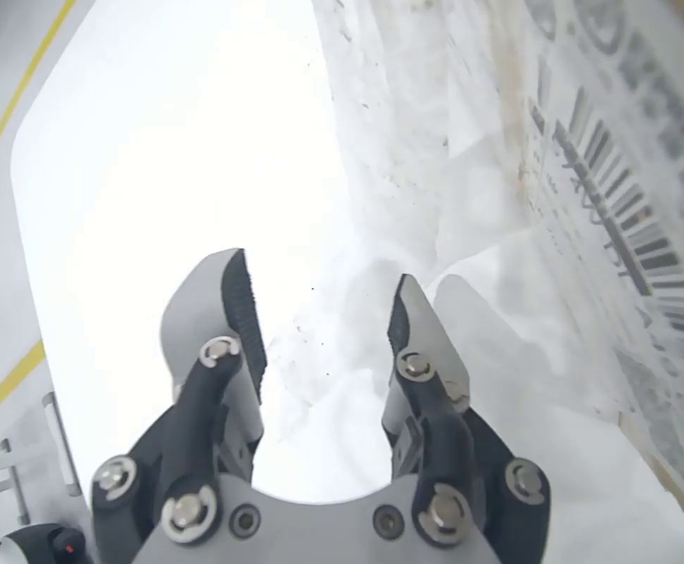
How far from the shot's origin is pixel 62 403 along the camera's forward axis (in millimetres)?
310

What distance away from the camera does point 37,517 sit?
1.477 m

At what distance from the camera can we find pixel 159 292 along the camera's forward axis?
24.7 cm

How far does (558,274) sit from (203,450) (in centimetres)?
14.3

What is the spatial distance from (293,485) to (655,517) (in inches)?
6.70

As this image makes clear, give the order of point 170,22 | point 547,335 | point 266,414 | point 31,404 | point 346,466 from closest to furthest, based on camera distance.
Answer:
point 547,335 → point 346,466 → point 266,414 → point 170,22 → point 31,404

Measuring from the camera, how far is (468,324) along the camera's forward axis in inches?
6.21

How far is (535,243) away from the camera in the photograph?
14.7 centimetres

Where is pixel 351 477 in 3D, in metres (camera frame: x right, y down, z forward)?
(0.005, 0.106, 0.181)

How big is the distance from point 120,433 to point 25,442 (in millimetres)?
2017

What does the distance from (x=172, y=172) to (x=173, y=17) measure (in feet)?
0.410

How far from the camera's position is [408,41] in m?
0.166

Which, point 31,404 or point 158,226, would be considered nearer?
point 158,226

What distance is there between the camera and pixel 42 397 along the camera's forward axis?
1.444 metres

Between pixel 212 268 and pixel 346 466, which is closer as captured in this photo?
pixel 212 268

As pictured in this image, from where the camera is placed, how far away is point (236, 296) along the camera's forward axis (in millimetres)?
108

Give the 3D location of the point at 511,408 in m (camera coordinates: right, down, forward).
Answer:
(0.074, 0.056, 0.150)
